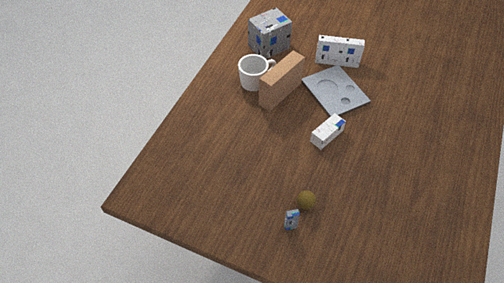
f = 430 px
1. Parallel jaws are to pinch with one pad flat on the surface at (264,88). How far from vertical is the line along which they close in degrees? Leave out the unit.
90
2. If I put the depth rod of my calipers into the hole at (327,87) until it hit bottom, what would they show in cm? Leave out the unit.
0.4
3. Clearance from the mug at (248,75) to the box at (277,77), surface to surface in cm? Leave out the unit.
2.3
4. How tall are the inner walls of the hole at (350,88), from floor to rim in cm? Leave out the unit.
0.5
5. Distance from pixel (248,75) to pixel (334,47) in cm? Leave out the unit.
24.4
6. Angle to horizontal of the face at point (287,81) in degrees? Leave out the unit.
90
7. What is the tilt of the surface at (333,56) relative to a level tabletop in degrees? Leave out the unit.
90
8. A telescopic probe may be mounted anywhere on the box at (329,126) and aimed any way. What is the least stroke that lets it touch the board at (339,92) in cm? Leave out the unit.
0.7
